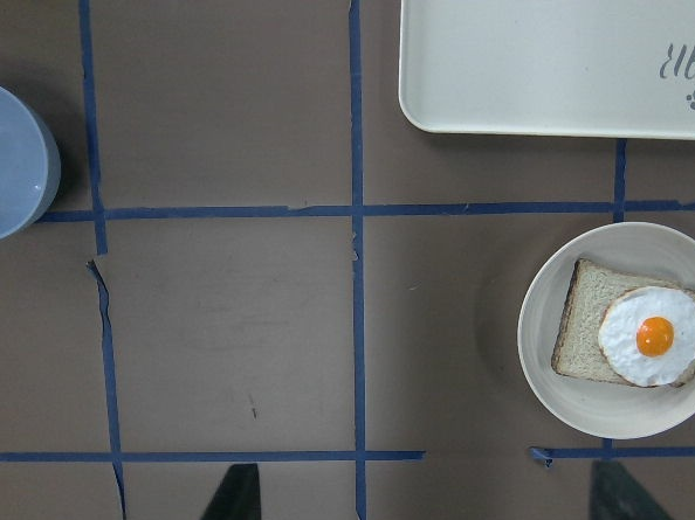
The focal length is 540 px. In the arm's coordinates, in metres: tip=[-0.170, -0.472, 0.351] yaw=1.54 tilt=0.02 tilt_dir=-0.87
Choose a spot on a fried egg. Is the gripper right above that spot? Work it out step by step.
Fried egg: at (651, 330)
Going straight down, the gripper lands at: (396, 298)
Error right in the image ≈ 0.227 m
Error up in the image ≈ -0.026 m
Image right, in the arm's axes = (cos(yaw), sin(yaw)) = (cos(1.54), sin(1.54)) = (0.031, 1.000)
Image up, in the arm's axes = (-sin(yaw), cos(yaw)) = (-1.000, 0.031)
Move = error right × image right + error up × image up = 0.227 × (0.031, 1.000) + (-0.026) × (-1.000, 0.031) = (0.033, 0.226) m
New position = tip + move = (-0.170, -0.472) + (0.033, 0.226) = (-0.137, -0.246) m
Length of the move = √(0.033² + 0.226²) = 0.228 m
Lined up (within 0.02 m)? 0.228 ≥ 0.02, so no
